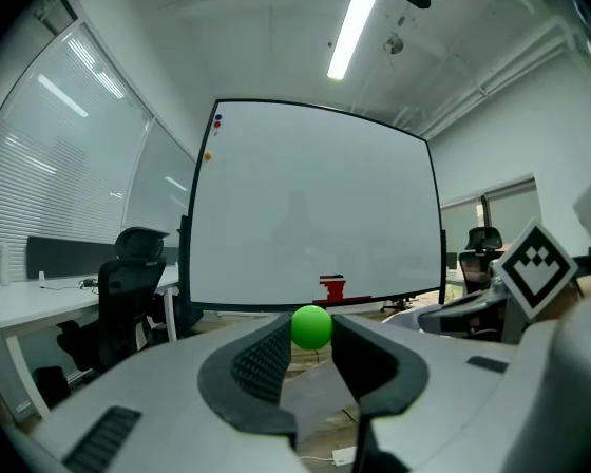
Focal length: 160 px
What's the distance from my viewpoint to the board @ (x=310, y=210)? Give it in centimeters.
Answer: 59.2 cm
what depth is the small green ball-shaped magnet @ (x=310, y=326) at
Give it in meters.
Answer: 0.104 m
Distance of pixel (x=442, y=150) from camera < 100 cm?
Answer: no
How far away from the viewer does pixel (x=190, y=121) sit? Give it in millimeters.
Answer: 1986 mm
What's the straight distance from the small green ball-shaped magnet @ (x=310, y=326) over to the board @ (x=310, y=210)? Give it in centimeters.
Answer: 51.6 cm
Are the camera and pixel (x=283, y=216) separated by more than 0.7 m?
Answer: no
